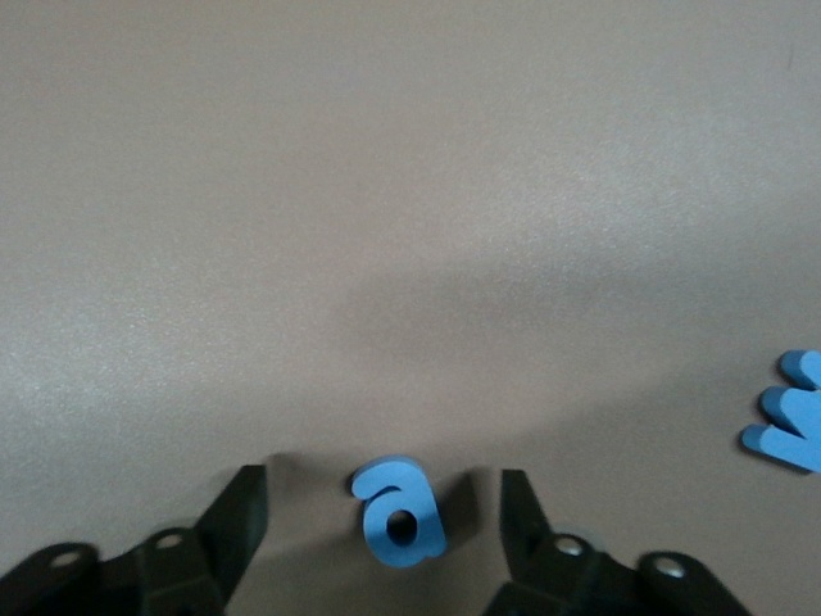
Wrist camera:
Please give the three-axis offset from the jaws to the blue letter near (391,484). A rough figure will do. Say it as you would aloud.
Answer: Right zero centimetres, up one centimetre and back one centimetre.
